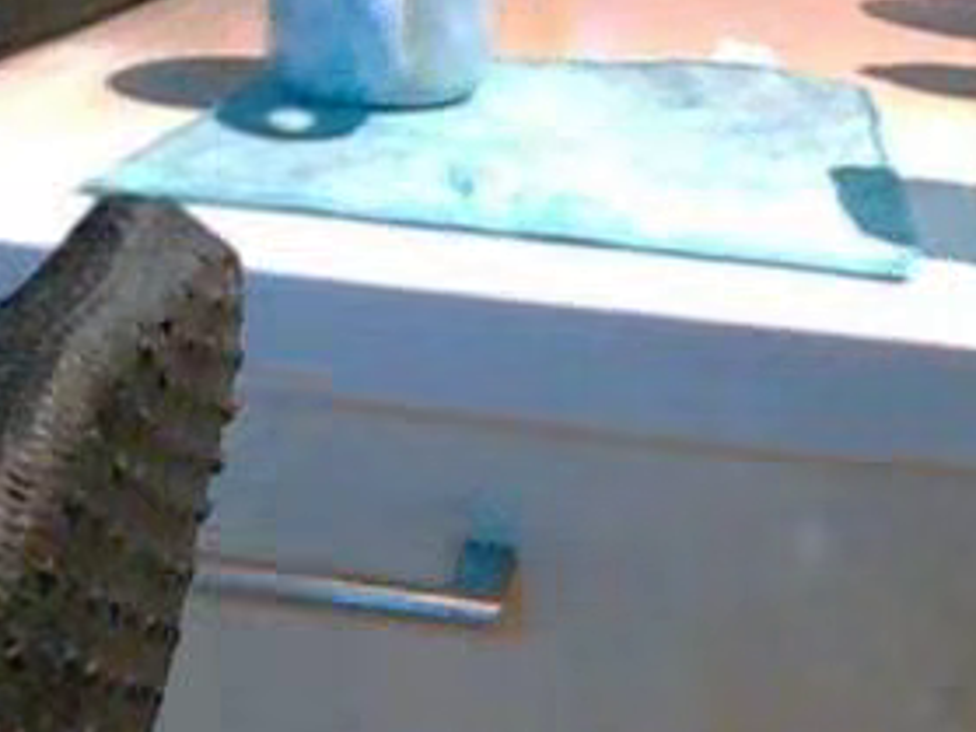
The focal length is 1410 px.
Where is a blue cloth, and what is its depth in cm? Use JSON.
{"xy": [708, 162], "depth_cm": 44.0}
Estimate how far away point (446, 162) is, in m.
0.422
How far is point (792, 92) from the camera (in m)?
0.530
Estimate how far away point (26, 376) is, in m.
0.075
